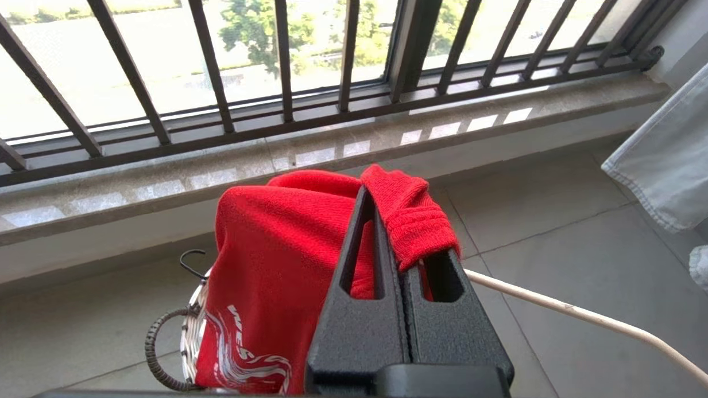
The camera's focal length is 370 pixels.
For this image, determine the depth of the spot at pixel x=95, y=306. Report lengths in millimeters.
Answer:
900 millimeters
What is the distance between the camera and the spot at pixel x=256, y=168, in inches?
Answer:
32.4 inches
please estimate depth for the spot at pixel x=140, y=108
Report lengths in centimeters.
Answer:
75.8 centimeters
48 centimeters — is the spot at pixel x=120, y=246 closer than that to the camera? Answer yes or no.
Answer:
no
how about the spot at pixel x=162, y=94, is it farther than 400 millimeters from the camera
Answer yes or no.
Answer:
yes
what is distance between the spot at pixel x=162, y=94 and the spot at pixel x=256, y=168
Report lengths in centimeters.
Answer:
23.2 centimeters
